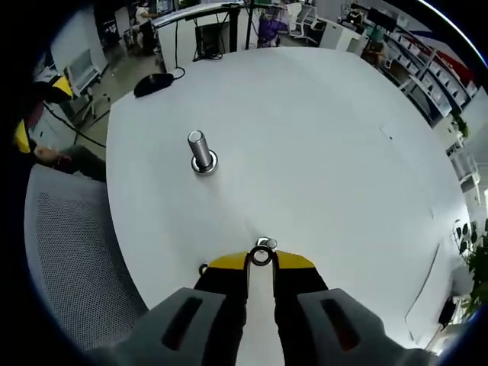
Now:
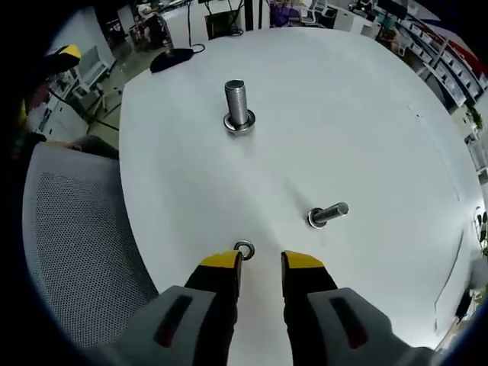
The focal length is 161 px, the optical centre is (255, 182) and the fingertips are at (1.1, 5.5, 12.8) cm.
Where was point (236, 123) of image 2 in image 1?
[201, 165]
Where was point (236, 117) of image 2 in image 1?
[201, 160]
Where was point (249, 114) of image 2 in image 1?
[213, 156]
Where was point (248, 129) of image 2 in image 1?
[213, 169]
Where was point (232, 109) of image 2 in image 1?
[196, 155]
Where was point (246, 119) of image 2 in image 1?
[210, 162]
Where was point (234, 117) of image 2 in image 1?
[199, 160]
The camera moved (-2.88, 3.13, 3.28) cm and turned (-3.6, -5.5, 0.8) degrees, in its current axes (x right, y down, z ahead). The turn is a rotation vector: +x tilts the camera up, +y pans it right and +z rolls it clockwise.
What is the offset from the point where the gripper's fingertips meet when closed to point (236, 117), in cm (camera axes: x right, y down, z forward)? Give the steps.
In image 1: (201, 160)
Lens distortion: too large to triangulate
Estimated depth ≈ 16.0 cm
Right of the camera ≈ -2.0 cm
Down from the camera ≈ -6.9 cm
Offset = (right, down, depth) − fingertips = (-2.0, -6.9, 16.0) − (1.1, 5.5, 12.8) = (-3.1, -12.4, 3.2) cm
If I closed now, would that point be between the fingertips? no
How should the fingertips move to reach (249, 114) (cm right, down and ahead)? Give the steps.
In image 1: (213, 156)
Lens distortion: too large to triangulate
Estimated depth ≈ 17.4 cm
Right of the camera ≈ -0.7 cm
Down from the camera ≈ -7.7 cm
Offset = (right, down, depth) − fingertips = (-0.7, -7.7, 17.4) − (1.1, 5.5, 12.8) = (-1.8, -13.2, 4.6) cm
If I closed now, would that point be between the fingertips? no
